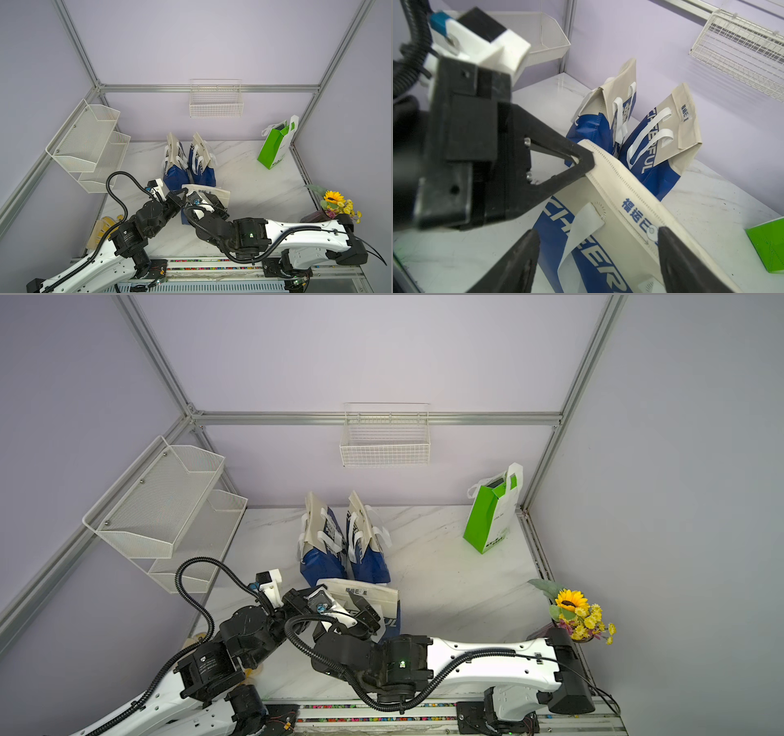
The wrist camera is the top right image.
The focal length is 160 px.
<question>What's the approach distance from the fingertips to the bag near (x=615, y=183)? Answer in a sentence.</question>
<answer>Counting only the direction the gripper points, the bag near (x=615, y=183) is ahead of the jaw tips by 5.6 centimeters.</answer>
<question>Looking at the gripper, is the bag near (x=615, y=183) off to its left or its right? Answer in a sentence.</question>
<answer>From the hand's current position, the bag near (x=615, y=183) is to the right.</answer>
